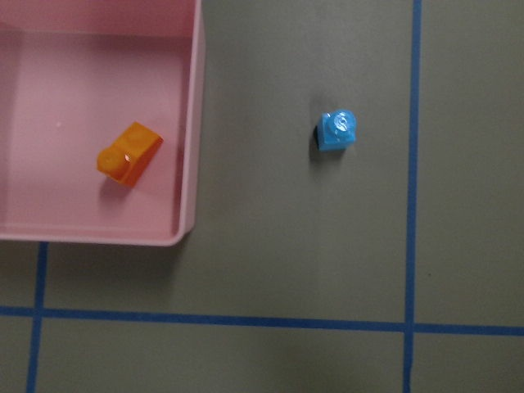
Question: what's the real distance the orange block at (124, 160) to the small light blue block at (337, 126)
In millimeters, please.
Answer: 209 millimetres

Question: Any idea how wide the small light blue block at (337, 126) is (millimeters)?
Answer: 41 millimetres

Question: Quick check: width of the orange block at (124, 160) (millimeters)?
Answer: 39 millimetres

